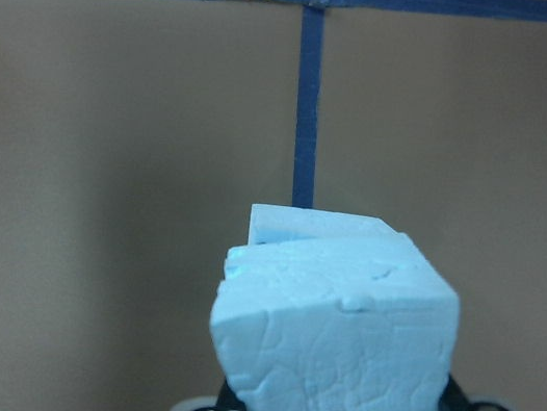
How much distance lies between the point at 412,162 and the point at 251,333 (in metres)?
0.139

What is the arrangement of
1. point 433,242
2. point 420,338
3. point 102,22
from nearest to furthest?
point 420,338 → point 102,22 → point 433,242

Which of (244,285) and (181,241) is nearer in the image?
(244,285)

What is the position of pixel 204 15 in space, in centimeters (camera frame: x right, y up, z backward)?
(-3.0, 8.4, -21.3)

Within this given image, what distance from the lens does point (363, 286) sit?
12.4cm

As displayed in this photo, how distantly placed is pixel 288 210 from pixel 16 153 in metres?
0.125

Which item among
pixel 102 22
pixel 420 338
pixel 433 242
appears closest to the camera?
pixel 420 338

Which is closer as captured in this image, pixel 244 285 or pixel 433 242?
pixel 244 285

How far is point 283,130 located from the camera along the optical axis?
222mm

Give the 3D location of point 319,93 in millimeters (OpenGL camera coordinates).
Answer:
(21, 52, -220)

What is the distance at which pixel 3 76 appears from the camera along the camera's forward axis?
0.215 metres

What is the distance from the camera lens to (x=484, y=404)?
123 mm

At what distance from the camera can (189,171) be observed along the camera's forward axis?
0.224 metres

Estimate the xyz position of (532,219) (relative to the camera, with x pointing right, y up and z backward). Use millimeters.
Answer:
(127, -7, -232)

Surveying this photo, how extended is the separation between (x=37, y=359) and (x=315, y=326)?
0.576 ft

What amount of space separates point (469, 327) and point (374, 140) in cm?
10.6

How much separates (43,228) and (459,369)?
0.214m

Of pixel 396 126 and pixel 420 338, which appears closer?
pixel 420 338

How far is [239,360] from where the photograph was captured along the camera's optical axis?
120 millimetres

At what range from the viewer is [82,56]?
21.5 cm

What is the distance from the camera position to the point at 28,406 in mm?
240

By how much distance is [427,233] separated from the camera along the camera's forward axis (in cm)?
23.2
